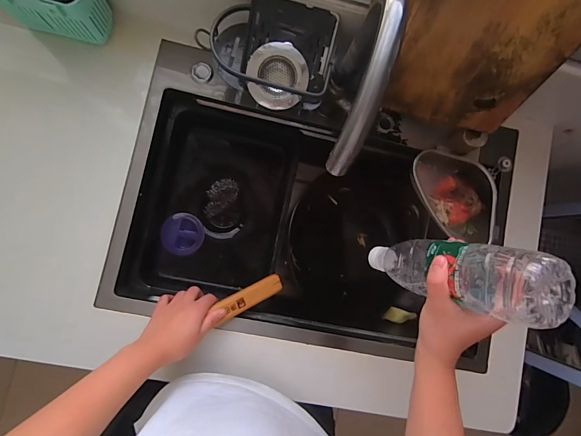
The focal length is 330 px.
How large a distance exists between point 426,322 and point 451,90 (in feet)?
1.17

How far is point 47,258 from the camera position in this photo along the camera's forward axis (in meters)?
0.85

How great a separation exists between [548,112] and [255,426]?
72.8cm

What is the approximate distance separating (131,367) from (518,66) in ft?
1.98

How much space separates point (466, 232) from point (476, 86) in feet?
0.97

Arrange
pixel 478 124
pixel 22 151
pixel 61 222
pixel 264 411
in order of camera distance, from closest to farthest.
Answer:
1. pixel 264 411
2. pixel 478 124
3. pixel 22 151
4. pixel 61 222

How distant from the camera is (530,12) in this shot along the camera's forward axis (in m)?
0.36

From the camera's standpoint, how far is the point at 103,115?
83.9cm

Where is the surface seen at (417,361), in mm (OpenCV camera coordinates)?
(141, 159, 365)

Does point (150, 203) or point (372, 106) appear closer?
point (372, 106)

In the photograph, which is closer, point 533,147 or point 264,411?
point 264,411

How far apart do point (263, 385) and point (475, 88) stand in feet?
1.79

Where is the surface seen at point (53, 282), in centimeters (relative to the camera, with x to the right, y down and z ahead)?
(-63.2, 17.2, 88.2)

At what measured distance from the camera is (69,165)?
0.81m

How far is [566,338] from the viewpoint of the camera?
888mm

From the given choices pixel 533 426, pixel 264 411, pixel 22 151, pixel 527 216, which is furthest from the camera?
pixel 533 426

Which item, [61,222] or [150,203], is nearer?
[150,203]

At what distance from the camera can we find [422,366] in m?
0.36

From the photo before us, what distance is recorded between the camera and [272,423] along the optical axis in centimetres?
41.4

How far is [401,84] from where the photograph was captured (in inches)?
20.85

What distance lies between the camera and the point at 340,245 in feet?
2.55

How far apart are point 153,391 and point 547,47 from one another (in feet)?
2.25

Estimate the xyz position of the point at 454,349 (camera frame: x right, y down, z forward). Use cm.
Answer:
(17.2, 13.8, 34.6)
